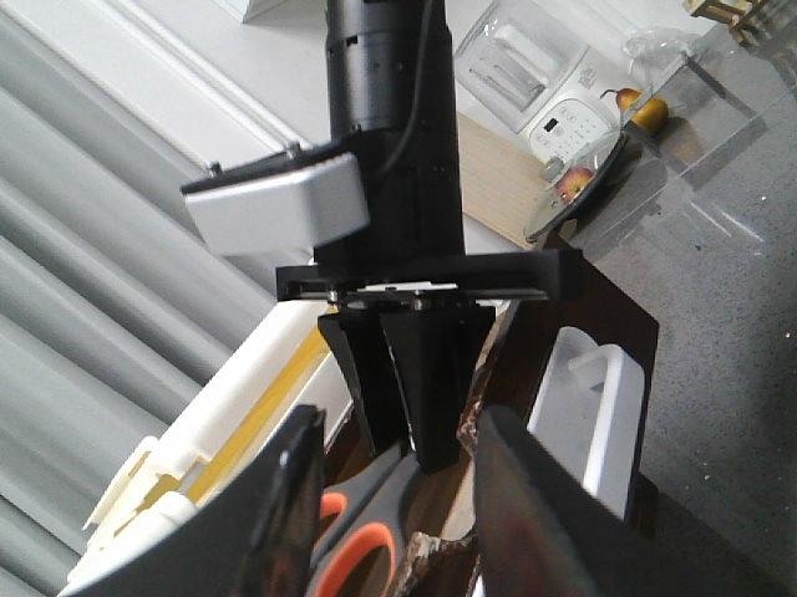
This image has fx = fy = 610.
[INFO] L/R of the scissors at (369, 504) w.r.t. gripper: Left
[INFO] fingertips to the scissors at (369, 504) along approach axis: 10.2 centimeters
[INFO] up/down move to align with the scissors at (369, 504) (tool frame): Down by 10.1 centimeters
